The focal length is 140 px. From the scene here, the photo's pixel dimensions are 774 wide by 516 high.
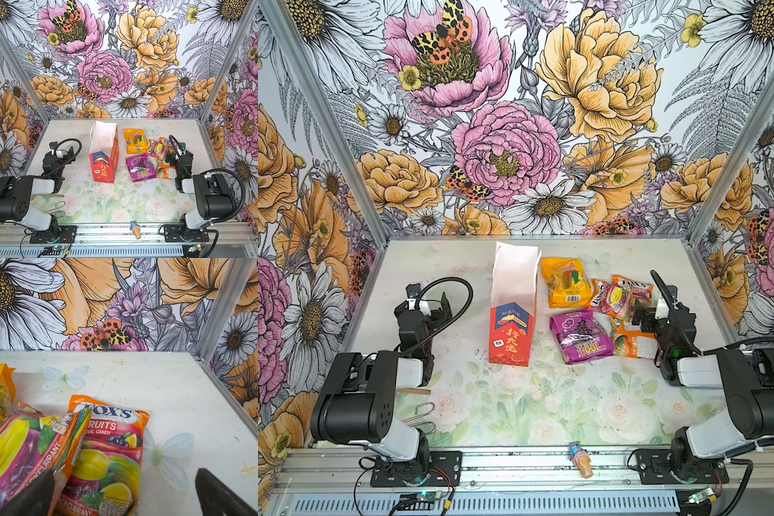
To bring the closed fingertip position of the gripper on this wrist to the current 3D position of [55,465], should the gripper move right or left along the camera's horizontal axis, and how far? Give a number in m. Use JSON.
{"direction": "left", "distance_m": 0.059}

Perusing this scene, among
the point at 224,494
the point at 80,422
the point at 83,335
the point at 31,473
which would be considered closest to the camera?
the point at 224,494

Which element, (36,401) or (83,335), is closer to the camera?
(36,401)

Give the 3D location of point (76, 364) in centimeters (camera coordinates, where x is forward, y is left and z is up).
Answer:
(36.0, 13.3, 5.1)

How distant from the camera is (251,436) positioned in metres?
0.237

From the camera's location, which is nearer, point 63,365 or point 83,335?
point 63,365

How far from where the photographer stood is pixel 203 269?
36.3 cm

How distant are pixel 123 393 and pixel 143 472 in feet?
0.472

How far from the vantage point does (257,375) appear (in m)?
0.322

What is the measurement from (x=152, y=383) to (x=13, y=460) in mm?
263

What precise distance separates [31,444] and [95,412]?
3.80 inches

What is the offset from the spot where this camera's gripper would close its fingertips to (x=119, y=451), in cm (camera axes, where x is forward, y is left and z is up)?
(7.0, 0.7, -1.4)

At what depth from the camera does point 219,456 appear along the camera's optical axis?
0.208 meters

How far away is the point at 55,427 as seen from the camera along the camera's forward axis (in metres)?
0.129

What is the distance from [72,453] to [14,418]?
0.064 m

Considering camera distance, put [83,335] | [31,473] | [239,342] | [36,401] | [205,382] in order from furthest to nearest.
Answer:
[83,335]
[239,342]
[205,382]
[36,401]
[31,473]

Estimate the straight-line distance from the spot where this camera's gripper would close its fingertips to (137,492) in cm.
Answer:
7.0

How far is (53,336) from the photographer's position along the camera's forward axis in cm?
41.7

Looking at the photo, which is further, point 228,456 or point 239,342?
point 239,342

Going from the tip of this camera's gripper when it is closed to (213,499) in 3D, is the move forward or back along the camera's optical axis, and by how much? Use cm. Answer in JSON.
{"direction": "back", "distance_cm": 1.8}

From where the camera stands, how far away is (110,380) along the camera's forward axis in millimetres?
321

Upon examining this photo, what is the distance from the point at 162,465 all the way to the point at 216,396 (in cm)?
19.5

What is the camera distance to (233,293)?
372 millimetres

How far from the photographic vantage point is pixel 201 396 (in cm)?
30.1

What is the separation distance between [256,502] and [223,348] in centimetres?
35.7

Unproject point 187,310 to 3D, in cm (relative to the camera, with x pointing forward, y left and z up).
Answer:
(41.5, -16.0, 19.6)

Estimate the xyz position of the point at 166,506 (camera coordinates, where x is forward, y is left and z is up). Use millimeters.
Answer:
(159, -43, -127)
